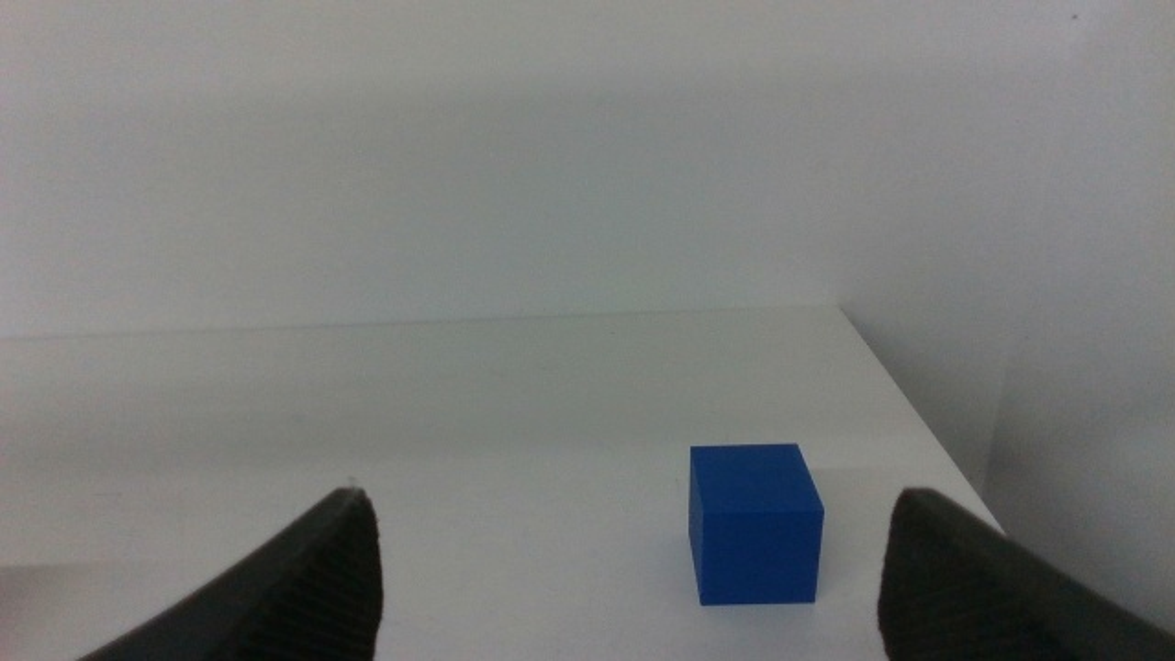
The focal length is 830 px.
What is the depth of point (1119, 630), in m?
0.079
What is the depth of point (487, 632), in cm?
35.4
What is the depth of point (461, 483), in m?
0.458
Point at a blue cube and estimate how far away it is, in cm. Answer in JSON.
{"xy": [757, 511], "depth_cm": 33.8}
